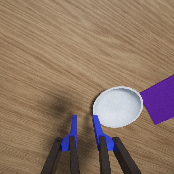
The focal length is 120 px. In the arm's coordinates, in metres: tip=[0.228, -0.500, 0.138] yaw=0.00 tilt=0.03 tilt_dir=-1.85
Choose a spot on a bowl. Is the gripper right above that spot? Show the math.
Bowl: at (118, 106)
Going straight down, the gripper lands at: (83, 101)
Gap right in the picture ≈ 0.062 m
Gap up in the picture ≈ -0.008 m
Picture right, in the arm's axes = (cos(yaw), sin(yaw)) = (cos(0.00), sin(0.00)) = (1.000, 0.000)
Picture up, in the arm's axes = (-sin(yaw), cos(yaw)) = (0.000, 1.000)
Move = gap right × picture right + gap up × picture up = 0.062 × (1.000, 0.000) + (-0.008) × (0.000, 1.000) = (0.062, -0.008) m
Goal = tip + move = (0.228, -0.500) + (0.062, -0.008) = (0.290, -0.508) m
Length of the move = √(0.062² + (-0.008)²) = 0.063 m
Lined up (within 0.02 m)? 0.063 ≥ 0.02, so no
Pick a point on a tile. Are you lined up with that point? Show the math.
Tile: at (170, 96)
Going straight down, the gripper lands at: (83, 101)
Gap right in the picture ≈ 0.150 m
Gap up in the picture ≈ 0.011 m
Picture right, in the arm's axes = (cos(yaw), sin(yaw)) = (cos(0.00), sin(0.00)) = (1.000, 0.000)
Picture up, in the arm's axes = (-sin(yaw), cos(yaw)) = (0.000, 1.000)
Move = gap right × picture right + gap up × picture up = 0.150 × (1.000, 0.000) + 0.011 × (0.000, 1.000) = (0.150, 0.011) m
Goal = tip + move = (0.228, -0.500) + (0.150, 0.011) = (0.378, -0.489) m
Length of the move = √(0.150² + 0.011²) = 0.150 m
Lined up (within 0.02 m)? 0.150 ≥ 0.02, so no
